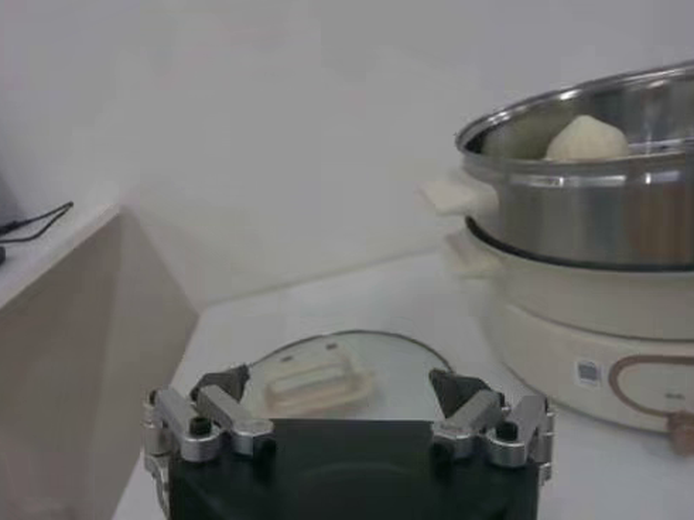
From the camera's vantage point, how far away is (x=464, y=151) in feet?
1.248

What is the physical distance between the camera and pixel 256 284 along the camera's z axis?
2.428 feet

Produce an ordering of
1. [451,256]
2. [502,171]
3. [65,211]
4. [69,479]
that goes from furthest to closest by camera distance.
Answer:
[69,479]
[65,211]
[451,256]
[502,171]

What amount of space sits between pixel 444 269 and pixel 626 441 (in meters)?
0.335

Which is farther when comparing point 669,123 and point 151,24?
point 151,24

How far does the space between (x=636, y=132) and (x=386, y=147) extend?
304mm

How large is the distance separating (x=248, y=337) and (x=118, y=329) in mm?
281

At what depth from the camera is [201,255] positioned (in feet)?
2.352

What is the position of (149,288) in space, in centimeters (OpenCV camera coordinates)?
(-32.0, 4.7, 73.4)

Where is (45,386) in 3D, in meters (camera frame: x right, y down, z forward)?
(-0.533, 0.223, 0.788)

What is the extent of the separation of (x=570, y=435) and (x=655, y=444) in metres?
0.055

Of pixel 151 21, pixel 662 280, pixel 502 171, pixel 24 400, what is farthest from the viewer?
pixel 24 400

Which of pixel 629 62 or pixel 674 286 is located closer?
pixel 674 286

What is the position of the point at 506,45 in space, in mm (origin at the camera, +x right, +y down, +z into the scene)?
(210, -282, 622)

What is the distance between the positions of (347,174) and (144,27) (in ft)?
1.085

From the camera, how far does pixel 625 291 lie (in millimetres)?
306

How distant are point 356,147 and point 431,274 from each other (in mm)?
209

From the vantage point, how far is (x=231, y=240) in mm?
711

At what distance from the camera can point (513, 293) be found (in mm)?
381

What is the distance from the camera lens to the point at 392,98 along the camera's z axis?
0.642 m

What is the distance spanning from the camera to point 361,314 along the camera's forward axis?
24.09 inches

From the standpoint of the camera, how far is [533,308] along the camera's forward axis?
1.212 ft

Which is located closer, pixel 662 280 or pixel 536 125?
pixel 662 280
